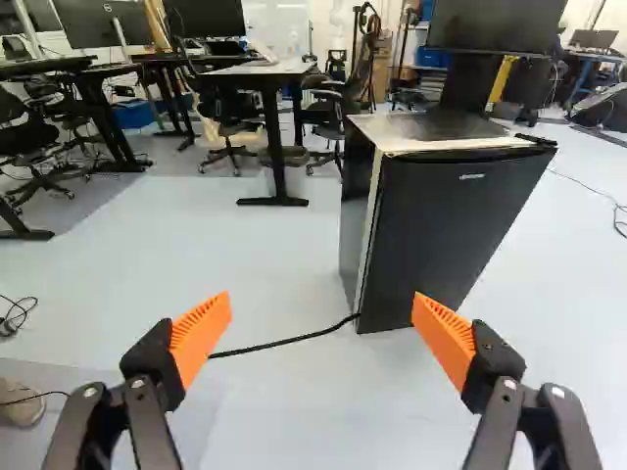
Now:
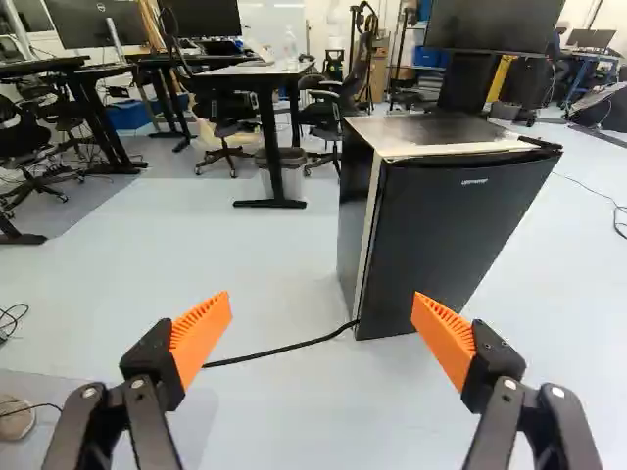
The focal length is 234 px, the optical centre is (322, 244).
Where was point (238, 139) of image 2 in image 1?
[242, 138]
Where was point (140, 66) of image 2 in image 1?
[145, 65]
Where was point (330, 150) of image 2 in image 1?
[332, 149]
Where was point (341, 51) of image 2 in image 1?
[344, 51]
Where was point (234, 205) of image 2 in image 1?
[237, 203]
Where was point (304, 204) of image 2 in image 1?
[306, 202]
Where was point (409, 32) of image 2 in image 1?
[411, 33]
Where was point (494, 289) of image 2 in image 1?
[493, 285]
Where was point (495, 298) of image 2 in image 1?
[494, 294]
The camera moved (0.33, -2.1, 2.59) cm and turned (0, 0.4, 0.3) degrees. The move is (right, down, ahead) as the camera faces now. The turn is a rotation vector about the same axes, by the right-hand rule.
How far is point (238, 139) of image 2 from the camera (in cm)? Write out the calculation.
Match in image 1: (242, 138)
Lens distortion: small
Corrected for the turn = (242, 138) rotated by (0, -0.4, -0.3) degrees = (240, 138)
Disparity in x = 240 - 238 = 2 px, too small to triangulate
Depth by eye ~ 274.4 cm
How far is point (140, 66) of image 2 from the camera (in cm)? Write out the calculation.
Match in image 1: (145, 65)
Lens distortion: small
Corrected for the turn = (145, 65) rotated by (0, -0.4, -0.3) degrees = (141, 65)
Disparity in x = 141 - 140 = 1 px, too small to triangulate
Depth by eye ~ 200.6 cm
